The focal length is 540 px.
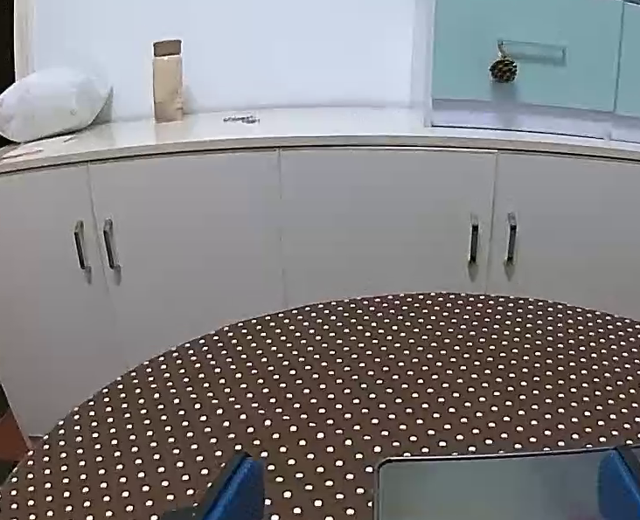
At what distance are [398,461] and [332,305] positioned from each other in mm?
268

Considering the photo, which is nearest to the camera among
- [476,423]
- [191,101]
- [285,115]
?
[476,423]

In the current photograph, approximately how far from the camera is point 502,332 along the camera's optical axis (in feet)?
1.31

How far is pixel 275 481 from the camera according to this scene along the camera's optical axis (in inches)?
10.62

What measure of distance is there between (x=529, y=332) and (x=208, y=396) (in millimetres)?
246

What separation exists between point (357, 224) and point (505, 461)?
786mm

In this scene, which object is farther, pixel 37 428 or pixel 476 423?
pixel 37 428

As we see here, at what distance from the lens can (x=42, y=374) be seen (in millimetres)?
1141

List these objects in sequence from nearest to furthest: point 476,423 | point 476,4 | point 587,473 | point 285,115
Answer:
1. point 587,473
2. point 476,423
3. point 476,4
4. point 285,115

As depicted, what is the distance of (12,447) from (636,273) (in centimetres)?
165.3

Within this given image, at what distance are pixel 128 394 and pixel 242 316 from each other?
2.281 ft

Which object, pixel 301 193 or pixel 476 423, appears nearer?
pixel 476 423

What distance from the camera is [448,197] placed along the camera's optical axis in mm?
927

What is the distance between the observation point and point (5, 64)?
4.963ft

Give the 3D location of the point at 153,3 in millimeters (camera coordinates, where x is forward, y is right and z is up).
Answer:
(1281, -469, 680)

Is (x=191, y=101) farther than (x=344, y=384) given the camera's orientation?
Yes

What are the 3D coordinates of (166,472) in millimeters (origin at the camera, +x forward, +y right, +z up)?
(279, -90, -115)

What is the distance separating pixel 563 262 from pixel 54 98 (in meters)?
1.22

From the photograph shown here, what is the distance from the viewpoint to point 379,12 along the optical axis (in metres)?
1.25

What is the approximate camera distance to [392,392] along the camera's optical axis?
1.111ft

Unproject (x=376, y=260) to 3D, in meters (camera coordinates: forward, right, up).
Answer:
(0.979, 0.102, 0.000)

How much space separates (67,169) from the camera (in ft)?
3.15

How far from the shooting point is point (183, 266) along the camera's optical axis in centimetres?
101.3
